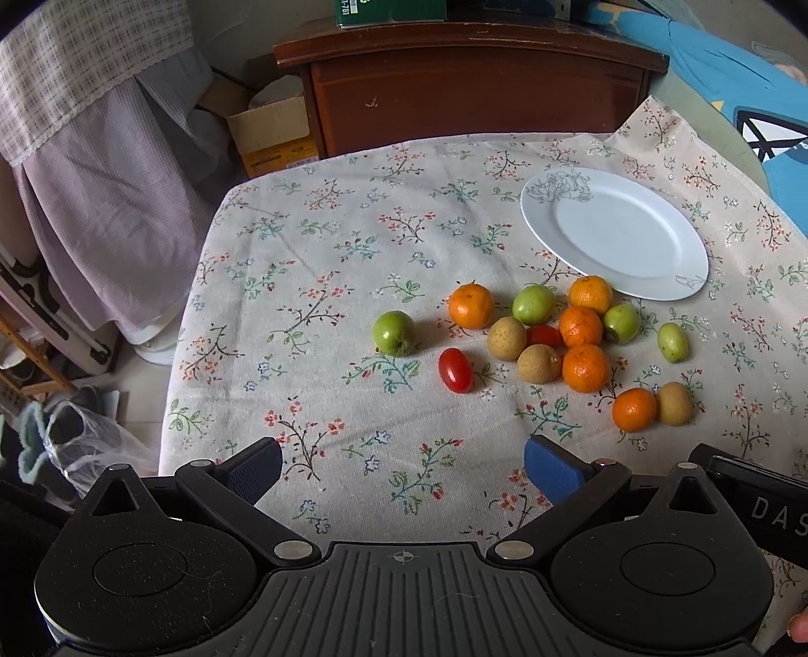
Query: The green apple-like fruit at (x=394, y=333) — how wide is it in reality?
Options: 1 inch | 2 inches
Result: 1 inch
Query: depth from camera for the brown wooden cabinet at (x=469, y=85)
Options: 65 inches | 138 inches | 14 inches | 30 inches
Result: 14 inches
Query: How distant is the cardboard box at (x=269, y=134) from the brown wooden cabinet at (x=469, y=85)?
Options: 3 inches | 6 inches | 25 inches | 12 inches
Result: 12 inches
